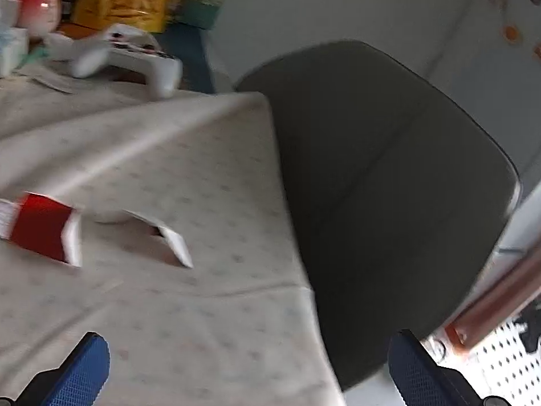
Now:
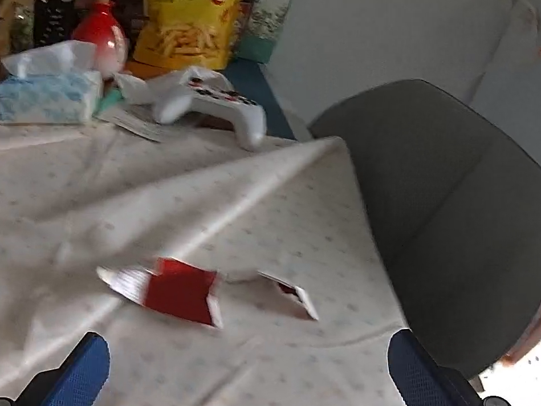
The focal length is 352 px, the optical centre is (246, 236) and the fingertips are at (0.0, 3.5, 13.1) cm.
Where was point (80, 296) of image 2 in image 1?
out of view
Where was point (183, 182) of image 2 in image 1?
[73, 125]
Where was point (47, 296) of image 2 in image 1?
out of view
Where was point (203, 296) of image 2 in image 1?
[59, 231]
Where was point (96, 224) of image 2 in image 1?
out of view
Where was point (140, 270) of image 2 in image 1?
[7, 204]
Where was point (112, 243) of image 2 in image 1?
out of view
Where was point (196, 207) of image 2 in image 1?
[81, 148]
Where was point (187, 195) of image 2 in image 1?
[75, 137]
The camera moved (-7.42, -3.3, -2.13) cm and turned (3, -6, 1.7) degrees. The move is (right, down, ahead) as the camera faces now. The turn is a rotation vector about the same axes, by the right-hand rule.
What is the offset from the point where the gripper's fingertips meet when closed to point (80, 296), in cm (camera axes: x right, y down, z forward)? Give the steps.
In image 1: out of view, so can't triangulate
Estimated depth ≈ 23.7 cm
Right of the camera ≈ -12.4 cm
Down from the camera ≈ 4.4 cm
Offset = (right, down, depth) - fingertips = (-12.4, 4.4, 23.7) - (0.0, 3.5, 13.1) = (-12.4, 0.9, 10.6) cm
Between the fingers? no
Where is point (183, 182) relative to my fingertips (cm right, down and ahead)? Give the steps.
In image 1: (73, 125)
Lens distortion: too large to triangulate
Estimated depth ≈ 33.7 cm
Right of the camera ≈ -6.2 cm
Down from the camera ≈ -5.3 cm
Offset = (right, down, depth) - fingertips = (-6.2, -5.3, 33.7) - (0.0, 3.5, 13.1) = (-6.2, -8.8, 20.6) cm
Between the fingers? no
